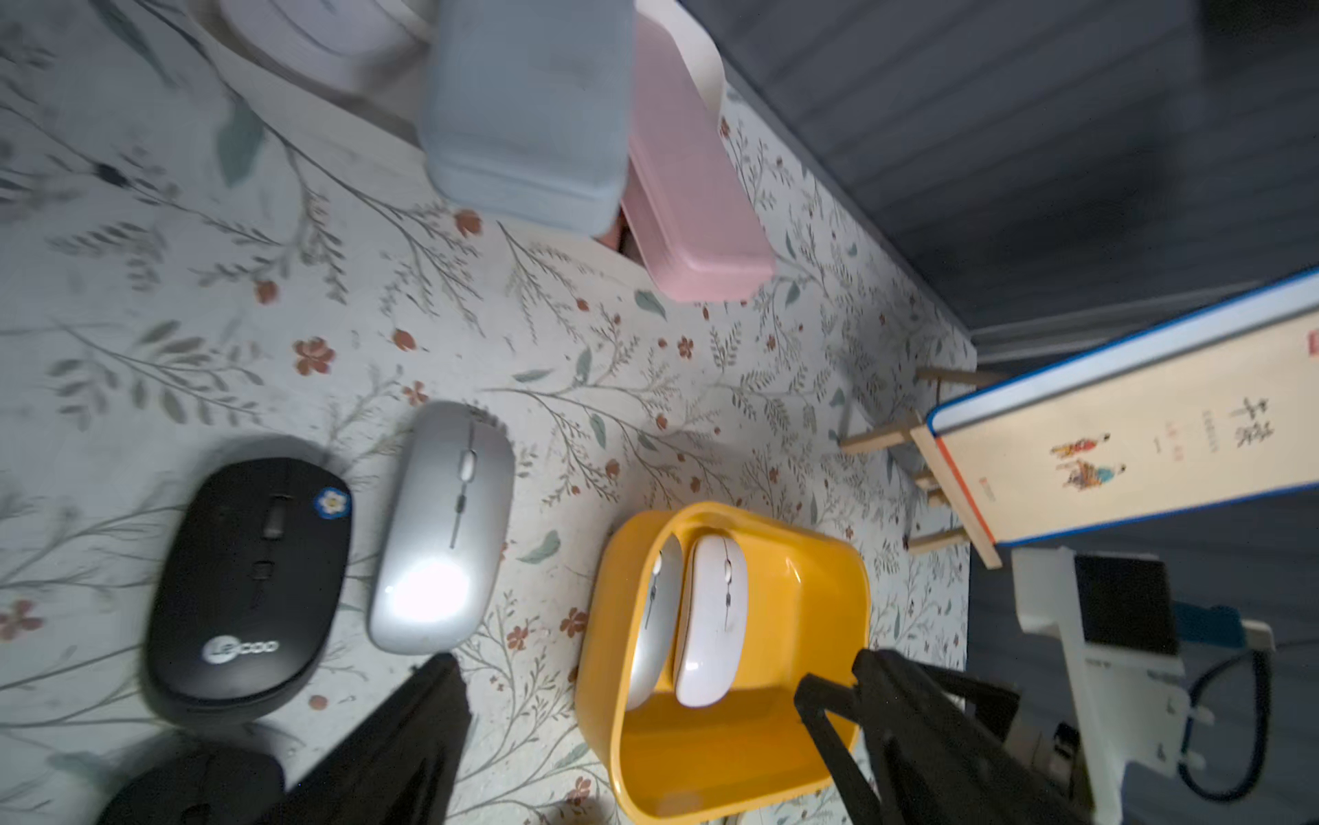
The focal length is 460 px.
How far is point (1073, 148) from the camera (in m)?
0.449
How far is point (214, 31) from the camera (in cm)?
19.3
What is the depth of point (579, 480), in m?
0.297
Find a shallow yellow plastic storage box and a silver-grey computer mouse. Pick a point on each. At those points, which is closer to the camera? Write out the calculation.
Shallow yellow plastic storage box: at (698, 763), depth ≈ 29.8 cm
Silver-grey computer mouse: at (437, 568), depth ≈ 22.4 cm
Depths: 22.4 < 29.8
Answer: silver-grey computer mouse
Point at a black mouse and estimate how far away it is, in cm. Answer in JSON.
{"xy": [249, 586], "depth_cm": 17.6}
